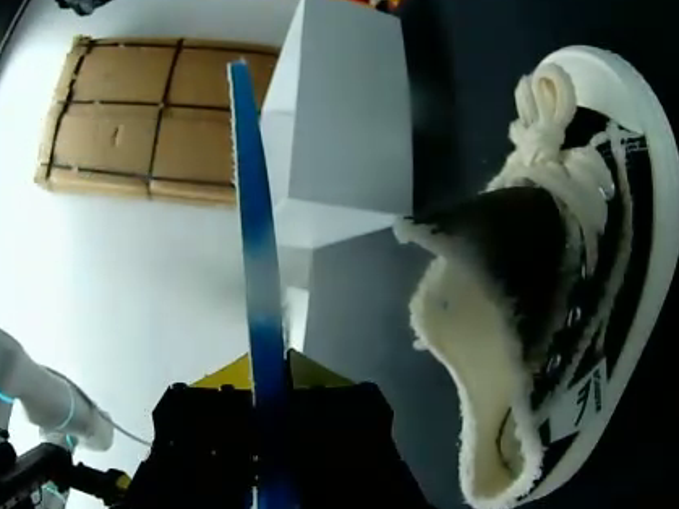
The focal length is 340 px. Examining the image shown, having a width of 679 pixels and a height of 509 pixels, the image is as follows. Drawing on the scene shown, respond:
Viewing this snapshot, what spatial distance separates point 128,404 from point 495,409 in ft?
5.371

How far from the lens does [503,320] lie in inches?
3.61

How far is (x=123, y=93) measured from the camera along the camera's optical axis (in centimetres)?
119.6

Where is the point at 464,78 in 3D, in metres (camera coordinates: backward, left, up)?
(-0.286, -0.128, 0.164)

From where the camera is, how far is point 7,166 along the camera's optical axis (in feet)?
3.445

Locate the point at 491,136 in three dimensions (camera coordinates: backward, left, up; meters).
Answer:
(-0.257, -0.132, 0.094)

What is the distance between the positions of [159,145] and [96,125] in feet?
1.103

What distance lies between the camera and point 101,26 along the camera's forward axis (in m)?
1.211

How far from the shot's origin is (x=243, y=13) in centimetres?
146.4

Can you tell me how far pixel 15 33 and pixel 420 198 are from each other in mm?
2392

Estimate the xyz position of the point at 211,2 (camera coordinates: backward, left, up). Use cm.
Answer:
(-141.0, 63.7, 138.0)

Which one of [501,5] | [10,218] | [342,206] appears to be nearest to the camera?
[501,5]

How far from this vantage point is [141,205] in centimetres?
132.2

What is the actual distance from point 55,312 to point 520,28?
1.777 metres

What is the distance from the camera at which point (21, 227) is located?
1.094m

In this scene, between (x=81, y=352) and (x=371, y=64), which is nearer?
(x=371, y=64)

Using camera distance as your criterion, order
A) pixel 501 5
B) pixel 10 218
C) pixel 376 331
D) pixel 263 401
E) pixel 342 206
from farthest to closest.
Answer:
pixel 10 218 > pixel 376 331 > pixel 342 206 > pixel 501 5 > pixel 263 401

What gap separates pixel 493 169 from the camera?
0.843 ft

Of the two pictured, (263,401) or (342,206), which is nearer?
(263,401)

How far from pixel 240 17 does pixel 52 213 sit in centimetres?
140.1

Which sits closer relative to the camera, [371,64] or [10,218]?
[371,64]

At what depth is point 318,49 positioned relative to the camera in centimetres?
34.5

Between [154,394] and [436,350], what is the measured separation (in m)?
1.562
